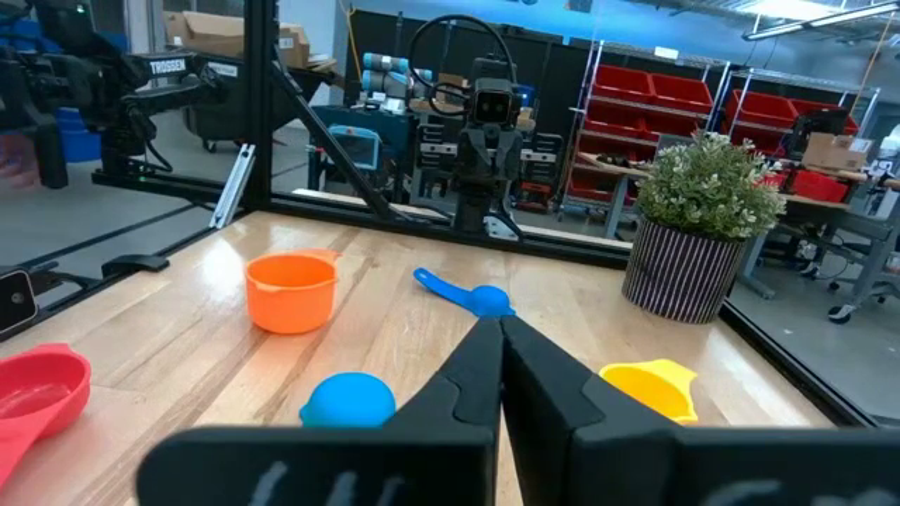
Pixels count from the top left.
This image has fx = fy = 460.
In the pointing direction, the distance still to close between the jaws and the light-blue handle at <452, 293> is 401 mm.
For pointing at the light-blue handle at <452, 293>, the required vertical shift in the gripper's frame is down.
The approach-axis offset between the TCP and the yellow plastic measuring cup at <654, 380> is 222 mm.
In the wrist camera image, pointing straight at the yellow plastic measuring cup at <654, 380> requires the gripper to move down.
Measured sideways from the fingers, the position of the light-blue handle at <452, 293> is 11 mm to the left.
